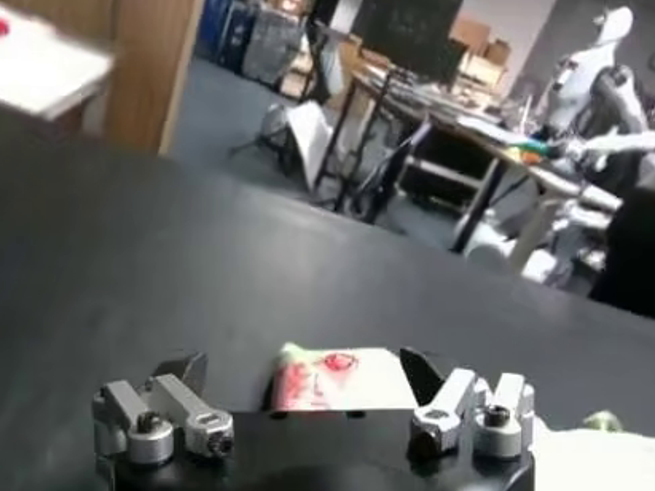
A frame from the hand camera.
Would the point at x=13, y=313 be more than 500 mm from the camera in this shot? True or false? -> False.
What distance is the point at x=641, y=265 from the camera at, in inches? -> 41.1 in.
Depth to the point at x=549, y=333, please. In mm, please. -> 545 mm.
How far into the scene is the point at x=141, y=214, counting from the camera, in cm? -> 42.9 cm.
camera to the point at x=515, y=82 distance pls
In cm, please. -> 729.0 cm.
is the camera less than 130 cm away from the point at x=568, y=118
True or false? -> False.
